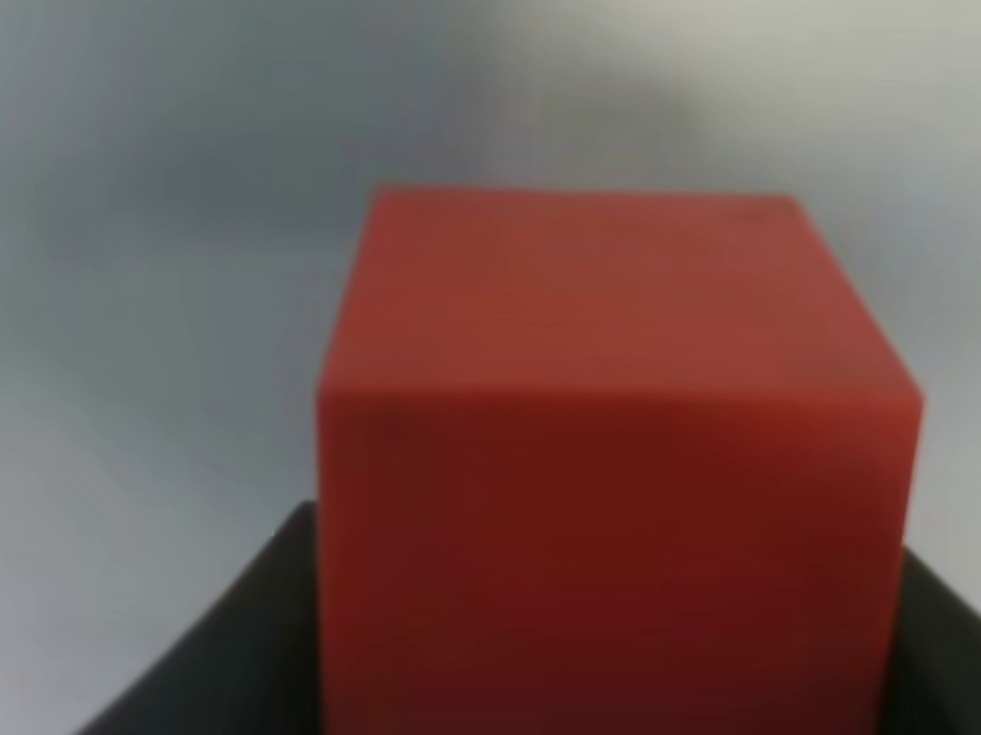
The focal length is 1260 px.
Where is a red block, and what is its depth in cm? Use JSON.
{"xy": [620, 418], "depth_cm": 8.0}
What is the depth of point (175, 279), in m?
0.15
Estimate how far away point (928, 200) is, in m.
0.15
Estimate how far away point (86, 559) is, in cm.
16.8
